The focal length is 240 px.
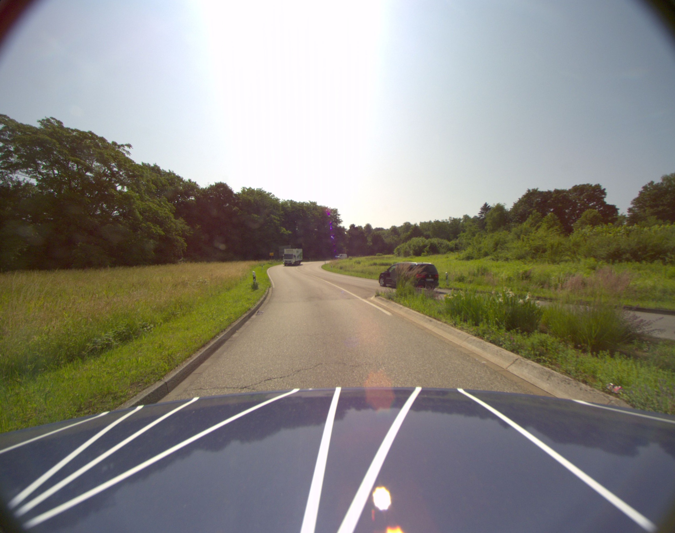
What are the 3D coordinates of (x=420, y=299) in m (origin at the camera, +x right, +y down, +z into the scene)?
(2.59, 0.97, 7.54)

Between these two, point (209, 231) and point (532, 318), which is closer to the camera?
point (532, 318)

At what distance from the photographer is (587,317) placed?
383 cm

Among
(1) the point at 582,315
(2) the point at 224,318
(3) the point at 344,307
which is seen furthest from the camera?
(3) the point at 344,307

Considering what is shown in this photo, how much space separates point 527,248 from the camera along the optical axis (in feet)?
75.6

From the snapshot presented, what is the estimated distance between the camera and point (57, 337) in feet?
11.6

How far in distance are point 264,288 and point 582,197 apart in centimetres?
9456

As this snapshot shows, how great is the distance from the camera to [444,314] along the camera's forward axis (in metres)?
6.26

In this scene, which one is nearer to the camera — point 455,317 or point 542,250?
point 455,317

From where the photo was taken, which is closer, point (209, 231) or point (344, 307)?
point (344, 307)

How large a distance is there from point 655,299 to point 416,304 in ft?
30.7

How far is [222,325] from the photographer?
5883 millimetres

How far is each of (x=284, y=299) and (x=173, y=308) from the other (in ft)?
15.4

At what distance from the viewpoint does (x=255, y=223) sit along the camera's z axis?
68958 mm

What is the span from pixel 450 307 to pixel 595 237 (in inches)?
1012

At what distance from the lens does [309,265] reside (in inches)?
2033

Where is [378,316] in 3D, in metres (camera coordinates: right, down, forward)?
(1.21, 1.46, 7.31)

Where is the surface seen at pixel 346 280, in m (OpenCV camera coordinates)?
(0.67, 1.04, 21.39)

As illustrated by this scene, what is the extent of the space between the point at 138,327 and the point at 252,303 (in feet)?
13.3

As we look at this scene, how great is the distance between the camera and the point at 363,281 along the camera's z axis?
21.0 m

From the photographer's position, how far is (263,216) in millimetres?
70418

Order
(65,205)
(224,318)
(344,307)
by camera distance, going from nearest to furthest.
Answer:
(224,318), (344,307), (65,205)

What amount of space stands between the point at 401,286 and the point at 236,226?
6577 cm
